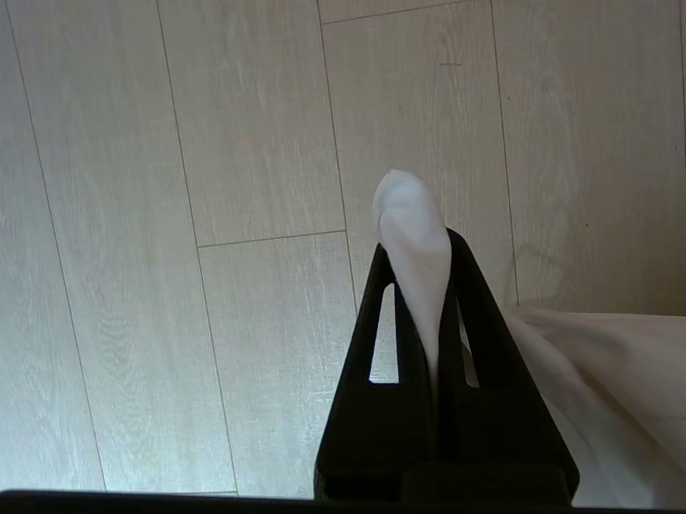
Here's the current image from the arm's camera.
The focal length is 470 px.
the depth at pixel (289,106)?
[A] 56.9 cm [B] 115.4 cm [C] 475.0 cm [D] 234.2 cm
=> A
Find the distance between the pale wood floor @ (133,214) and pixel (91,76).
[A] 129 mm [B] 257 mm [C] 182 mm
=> C
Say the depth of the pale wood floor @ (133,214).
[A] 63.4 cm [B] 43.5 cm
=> A
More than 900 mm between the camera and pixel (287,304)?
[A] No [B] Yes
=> A
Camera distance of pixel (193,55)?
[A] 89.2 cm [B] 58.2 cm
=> B
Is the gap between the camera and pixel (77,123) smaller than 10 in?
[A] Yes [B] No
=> B
